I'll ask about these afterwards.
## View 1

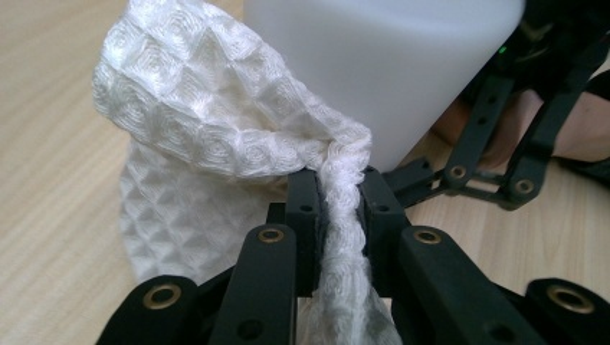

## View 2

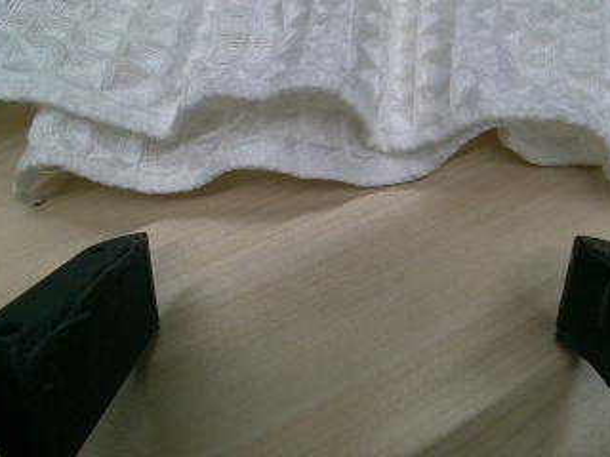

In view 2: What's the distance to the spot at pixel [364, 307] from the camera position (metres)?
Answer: 0.097 m
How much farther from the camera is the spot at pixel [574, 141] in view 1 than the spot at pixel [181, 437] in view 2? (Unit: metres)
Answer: 0.101 m
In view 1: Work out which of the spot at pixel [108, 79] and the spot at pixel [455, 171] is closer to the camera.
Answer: The spot at pixel [108, 79]
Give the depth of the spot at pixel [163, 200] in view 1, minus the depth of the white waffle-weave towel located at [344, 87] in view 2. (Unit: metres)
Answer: 0.023 m
